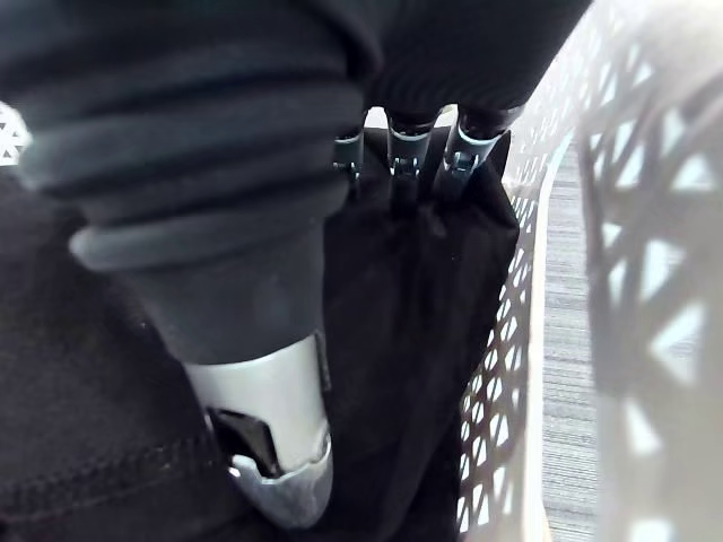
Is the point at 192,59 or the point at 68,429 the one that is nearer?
the point at 192,59

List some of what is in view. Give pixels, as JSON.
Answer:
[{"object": "lattice wall", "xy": [633, 225]}, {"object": "black clothes", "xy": [417, 316]}]

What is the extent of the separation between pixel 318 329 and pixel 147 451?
6.0 cm

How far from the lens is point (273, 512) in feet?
0.236

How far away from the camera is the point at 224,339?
0.058 m

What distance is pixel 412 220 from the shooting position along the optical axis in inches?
5.97

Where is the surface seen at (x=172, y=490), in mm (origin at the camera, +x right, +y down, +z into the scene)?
(-44, 51, 84)

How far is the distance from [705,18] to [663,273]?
0.077 metres

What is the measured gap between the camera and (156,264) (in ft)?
0.165

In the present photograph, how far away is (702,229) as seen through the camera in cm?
8.0

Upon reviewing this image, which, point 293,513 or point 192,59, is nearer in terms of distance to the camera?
point 192,59

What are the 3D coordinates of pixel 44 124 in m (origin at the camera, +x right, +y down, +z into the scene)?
(-0.038, -0.020, 0.043)

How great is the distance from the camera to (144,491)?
8.3cm

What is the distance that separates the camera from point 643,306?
9.3 cm

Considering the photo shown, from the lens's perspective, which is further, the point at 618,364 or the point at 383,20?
the point at 618,364

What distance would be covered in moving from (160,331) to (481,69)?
71mm

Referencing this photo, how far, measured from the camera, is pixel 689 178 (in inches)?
3.38
